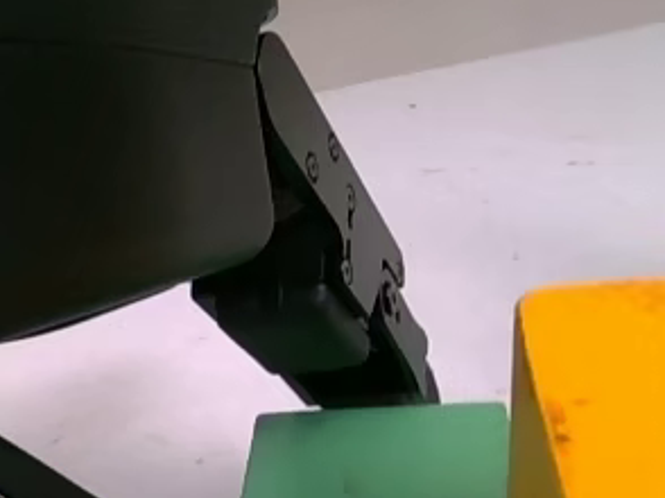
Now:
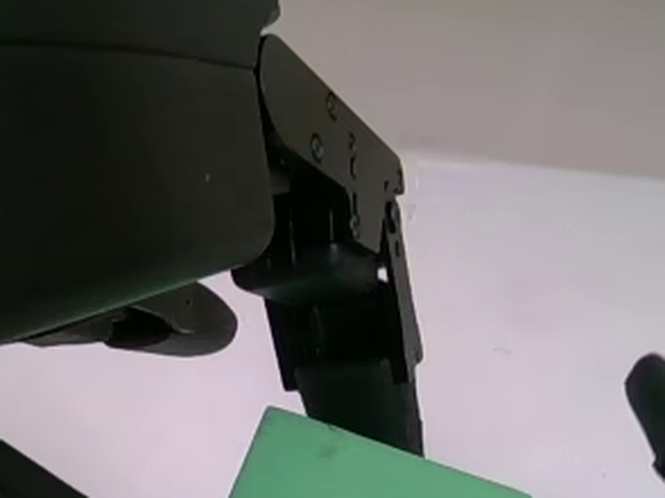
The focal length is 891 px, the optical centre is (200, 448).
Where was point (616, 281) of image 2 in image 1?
[651, 54]
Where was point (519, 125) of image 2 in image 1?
out of view
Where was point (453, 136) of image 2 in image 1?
[403, 2]
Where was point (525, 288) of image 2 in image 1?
[553, 86]
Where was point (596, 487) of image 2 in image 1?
out of view
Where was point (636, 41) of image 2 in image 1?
out of view
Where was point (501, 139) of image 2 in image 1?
out of view
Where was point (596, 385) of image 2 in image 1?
out of view
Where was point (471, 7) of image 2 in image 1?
out of view
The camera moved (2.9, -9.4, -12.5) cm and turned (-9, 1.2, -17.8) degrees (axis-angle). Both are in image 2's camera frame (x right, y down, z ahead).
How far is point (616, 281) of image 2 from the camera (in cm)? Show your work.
Same point in image 1: (651, 54)
Lens distortion: small
Without the rotation = (651, 54) rotated by (9, -1.2, 17.8) degrees = (786, 52)
Disparity in y = 52 - 281 = -229 px
Pixels from centre = 52 - 448 = -396 px
Depth = (focal length * move down - pixels from centre * move ahead) / disparity = (891 * (-9.4) - (-396) * (-12.5)) / (-229) = (-8375.4 - 4950) / (-229) = -13325.4 / (-229) = 58.2 cm
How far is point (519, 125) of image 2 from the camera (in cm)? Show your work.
Same point in image 1: out of view, so can't triangulate
Depth ≈ 65.1 cm
